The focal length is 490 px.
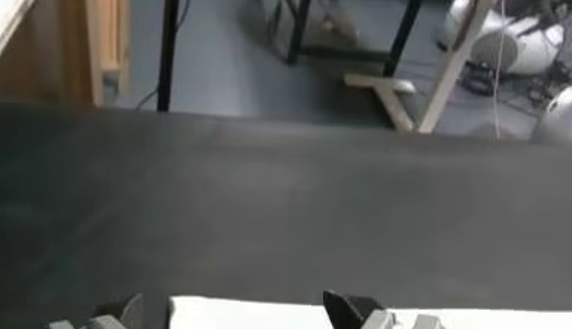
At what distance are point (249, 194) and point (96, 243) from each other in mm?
113

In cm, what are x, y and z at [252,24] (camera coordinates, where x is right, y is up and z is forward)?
(-18.8, 74.5, 264.9)

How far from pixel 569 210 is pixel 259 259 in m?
0.264

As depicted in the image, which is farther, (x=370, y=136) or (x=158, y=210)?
(x=370, y=136)

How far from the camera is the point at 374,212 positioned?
361 mm

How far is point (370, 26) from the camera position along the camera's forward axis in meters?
3.025

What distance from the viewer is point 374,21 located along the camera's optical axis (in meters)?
3.085

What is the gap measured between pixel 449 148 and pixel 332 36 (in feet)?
7.796

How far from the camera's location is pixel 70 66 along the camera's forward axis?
0.864 meters

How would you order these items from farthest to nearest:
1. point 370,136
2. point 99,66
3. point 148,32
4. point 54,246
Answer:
point 148,32 > point 99,66 > point 370,136 > point 54,246

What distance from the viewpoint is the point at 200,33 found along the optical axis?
2442mm

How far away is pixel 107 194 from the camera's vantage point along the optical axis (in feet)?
1.031

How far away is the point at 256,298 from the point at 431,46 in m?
2.828

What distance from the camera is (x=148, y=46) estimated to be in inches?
87.21

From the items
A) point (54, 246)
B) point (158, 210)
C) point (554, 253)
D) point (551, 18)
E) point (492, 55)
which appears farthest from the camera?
point (492, 55)

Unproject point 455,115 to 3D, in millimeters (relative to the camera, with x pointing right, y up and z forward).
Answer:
(737, 214, 2303)

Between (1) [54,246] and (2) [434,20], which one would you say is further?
(2) [434,20]

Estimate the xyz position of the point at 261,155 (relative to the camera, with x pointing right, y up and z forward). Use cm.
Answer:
(-2.0, 0.7, 38.3)

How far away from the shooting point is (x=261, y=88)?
212.9 cm

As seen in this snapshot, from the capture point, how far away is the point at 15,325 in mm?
227

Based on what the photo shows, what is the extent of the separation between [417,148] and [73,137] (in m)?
0.286

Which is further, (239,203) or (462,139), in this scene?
(462,139)

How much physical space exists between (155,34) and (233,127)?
209.5cm
